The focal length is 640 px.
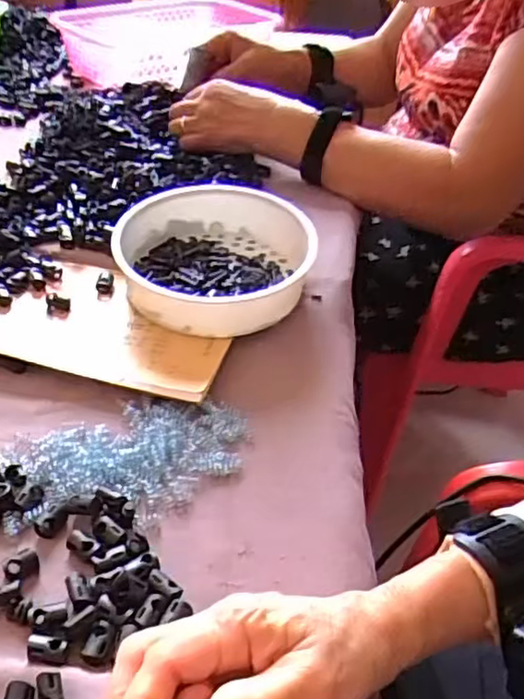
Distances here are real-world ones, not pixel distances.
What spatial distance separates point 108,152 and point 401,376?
1.419 feet

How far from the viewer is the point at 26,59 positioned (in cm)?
100.1

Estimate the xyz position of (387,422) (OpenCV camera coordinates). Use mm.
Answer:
(158, 96, 837)

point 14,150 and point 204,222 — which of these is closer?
point 204,222

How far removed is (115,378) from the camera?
17.68 inches

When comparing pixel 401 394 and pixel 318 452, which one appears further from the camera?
pixel 401 394

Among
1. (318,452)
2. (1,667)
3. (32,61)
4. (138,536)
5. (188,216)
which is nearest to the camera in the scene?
(1,667)

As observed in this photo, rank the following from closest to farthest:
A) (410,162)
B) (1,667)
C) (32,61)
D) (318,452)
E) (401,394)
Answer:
(1,667)
(318,452)
(410,162)
(401,394)
(32,61)

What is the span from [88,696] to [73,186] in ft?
1.63

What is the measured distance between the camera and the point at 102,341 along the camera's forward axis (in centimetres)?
48.4

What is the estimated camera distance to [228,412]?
445 millimetres

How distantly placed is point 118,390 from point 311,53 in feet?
2.03

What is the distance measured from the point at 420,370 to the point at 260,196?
0.34 metres

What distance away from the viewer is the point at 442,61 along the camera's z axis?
744mm

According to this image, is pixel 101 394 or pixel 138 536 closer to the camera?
pixel 138 536

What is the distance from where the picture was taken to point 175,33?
46.56 inches

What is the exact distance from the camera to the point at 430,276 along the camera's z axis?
0.78m

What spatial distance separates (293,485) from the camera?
15.94 inches

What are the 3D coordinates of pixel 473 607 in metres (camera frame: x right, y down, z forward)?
(0.097, 0.120, 0.296)

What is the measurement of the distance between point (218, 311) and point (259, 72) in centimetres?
49.8

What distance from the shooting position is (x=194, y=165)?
27.37 inches

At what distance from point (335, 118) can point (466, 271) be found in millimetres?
217

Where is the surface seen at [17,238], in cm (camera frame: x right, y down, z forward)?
(-22.0, -9.9, 56.5)
